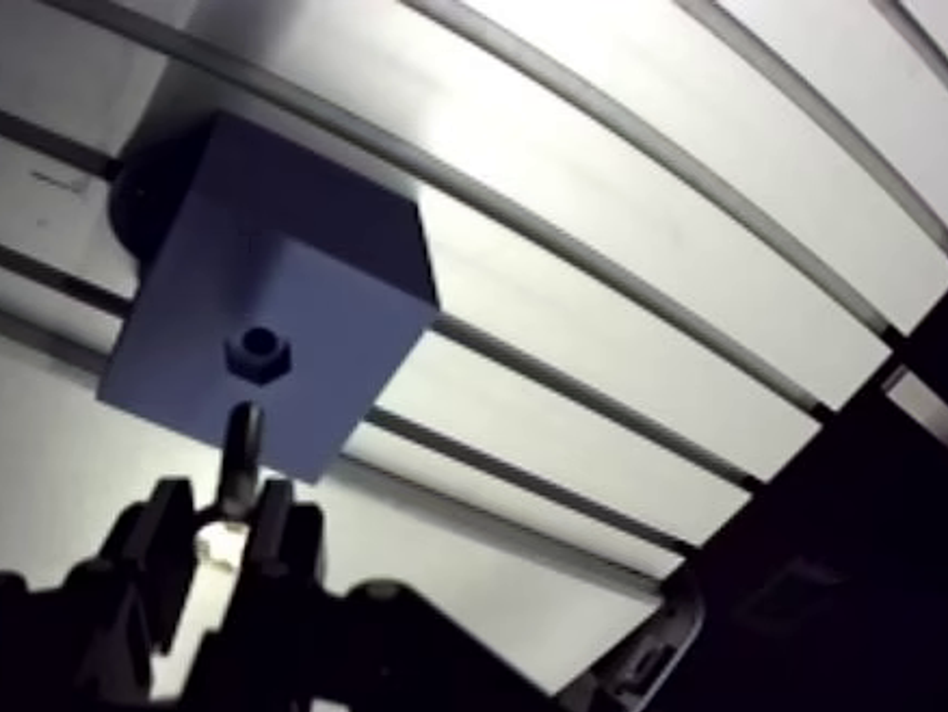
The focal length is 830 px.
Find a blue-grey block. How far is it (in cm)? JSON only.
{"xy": [273, 241], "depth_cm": 20.7}
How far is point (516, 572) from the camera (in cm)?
38.3
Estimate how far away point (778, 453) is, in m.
0.36
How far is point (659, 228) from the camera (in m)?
0.28
